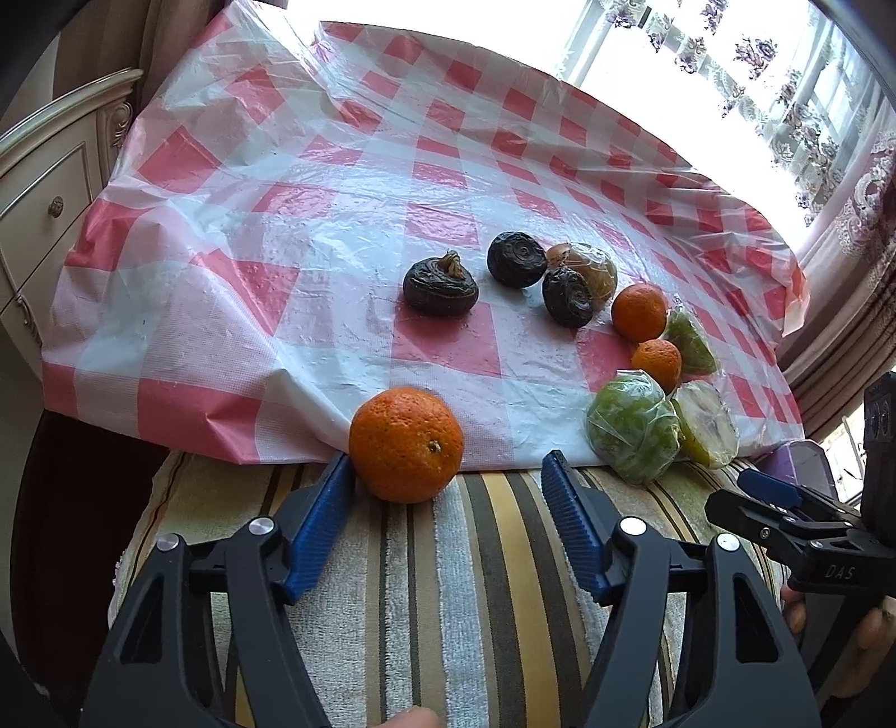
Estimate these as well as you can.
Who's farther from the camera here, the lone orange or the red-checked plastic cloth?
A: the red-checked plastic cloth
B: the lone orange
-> A
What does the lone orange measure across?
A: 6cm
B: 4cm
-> B
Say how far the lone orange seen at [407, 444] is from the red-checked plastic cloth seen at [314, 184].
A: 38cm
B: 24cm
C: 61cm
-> B
